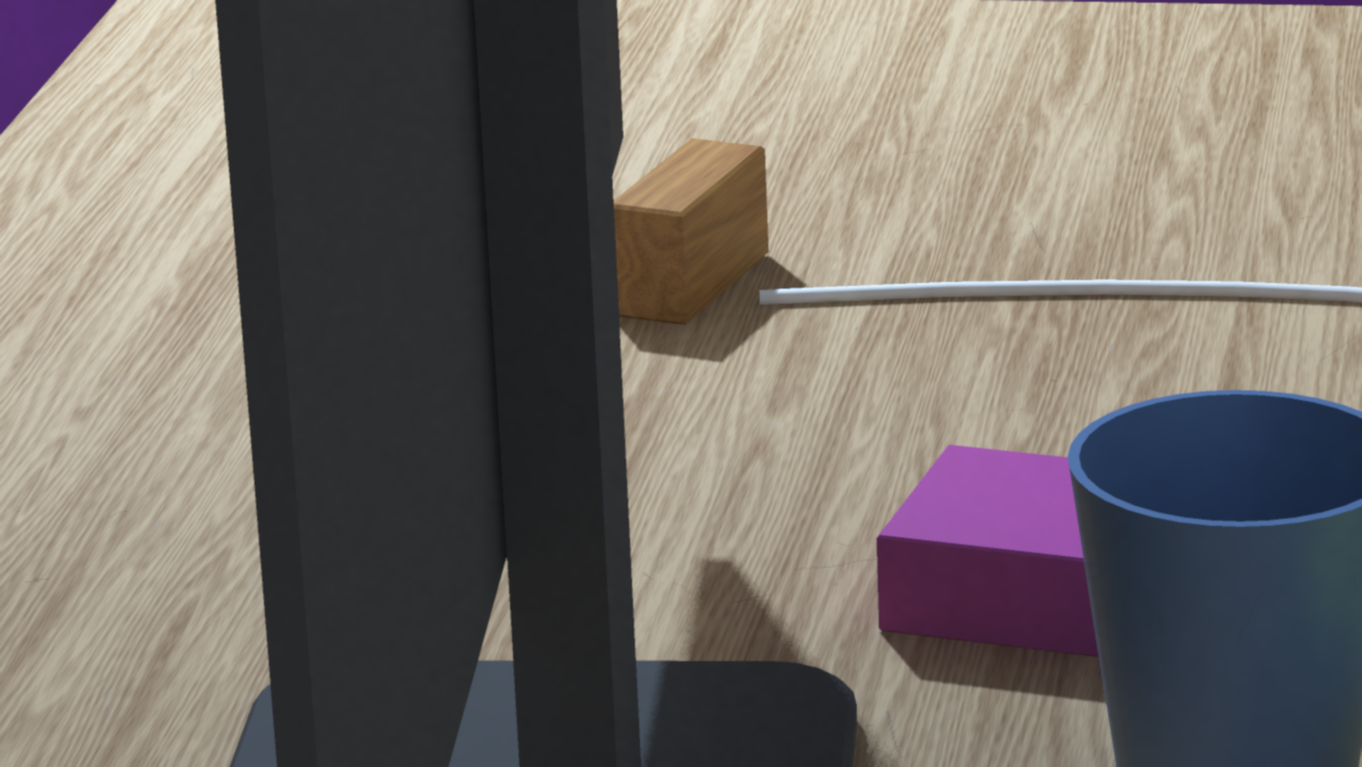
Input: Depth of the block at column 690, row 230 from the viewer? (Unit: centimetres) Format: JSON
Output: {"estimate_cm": 164}
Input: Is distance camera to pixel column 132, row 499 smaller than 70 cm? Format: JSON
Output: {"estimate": false}
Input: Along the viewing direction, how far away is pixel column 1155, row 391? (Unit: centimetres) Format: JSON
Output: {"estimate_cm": 158}
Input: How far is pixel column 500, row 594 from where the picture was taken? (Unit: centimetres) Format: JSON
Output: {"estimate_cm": 146}
